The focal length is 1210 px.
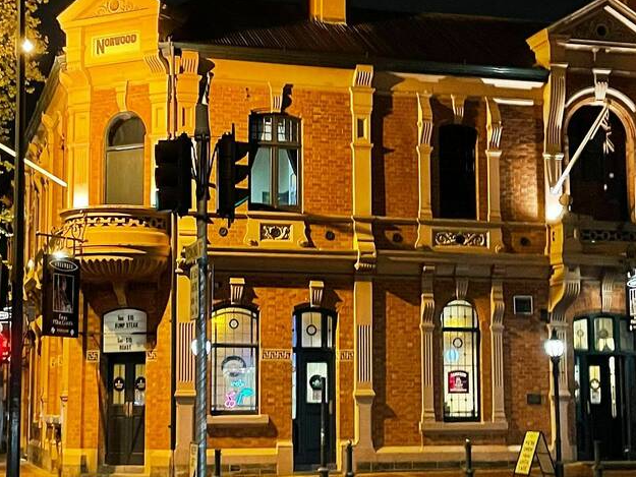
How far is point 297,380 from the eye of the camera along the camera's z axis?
25778 millimetres

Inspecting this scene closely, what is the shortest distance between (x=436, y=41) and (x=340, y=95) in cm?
357

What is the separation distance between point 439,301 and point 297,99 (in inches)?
213

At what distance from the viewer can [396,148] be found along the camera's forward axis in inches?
1050

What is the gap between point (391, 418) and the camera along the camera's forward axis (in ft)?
85.1

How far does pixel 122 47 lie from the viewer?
2558cm

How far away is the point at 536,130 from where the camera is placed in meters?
27.6

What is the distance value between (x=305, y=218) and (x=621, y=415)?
28.2ft

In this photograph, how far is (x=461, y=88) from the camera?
2711cm

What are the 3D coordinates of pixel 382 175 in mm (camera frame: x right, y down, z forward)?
(1404, -1382, 26509)

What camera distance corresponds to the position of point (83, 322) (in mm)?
25341

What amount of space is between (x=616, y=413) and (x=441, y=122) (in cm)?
773

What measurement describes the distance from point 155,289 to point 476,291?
7.09 m

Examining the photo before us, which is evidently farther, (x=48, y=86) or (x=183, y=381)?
(x=48, y=86)

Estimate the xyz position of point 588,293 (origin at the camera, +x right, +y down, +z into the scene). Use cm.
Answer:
(610, 124, 2726)

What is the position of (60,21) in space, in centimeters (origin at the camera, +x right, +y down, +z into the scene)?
(-552, -464, 2593)

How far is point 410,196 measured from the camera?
26682 mm

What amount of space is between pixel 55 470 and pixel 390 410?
728cm

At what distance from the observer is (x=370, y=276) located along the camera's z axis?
26.0 metres
